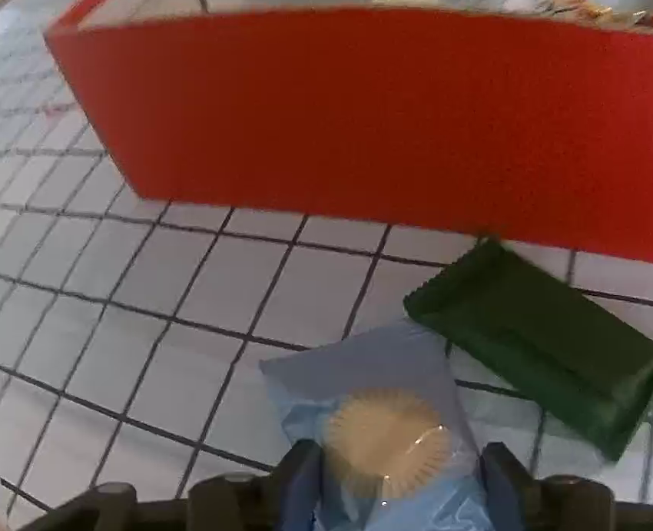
From the camera's point of view, is the round biscuit near x=387, y=443 or the spot at x=594, y=147 farther away? Reply in plain English.
Comparing the round biscuit near x=387, y=443 and the spot at x=594, y=147, the more distant object is the spot at x=594, y=147.
How far does the dark green bar packet near x=541, y=339 sit from the red box near x=431, y=127? No need to be exact. Reply in plain English.
Between the red box near x=431, y=127 and the dark green bar packet near x=541, y=339, the distance is 8 cm.
What depth would a depth sensor at the camera report for the red box near x=431, y=127? No need to be exact. Reply in plain English.
The range from the camera to the red box near x=431, y=127 is 18 cm.
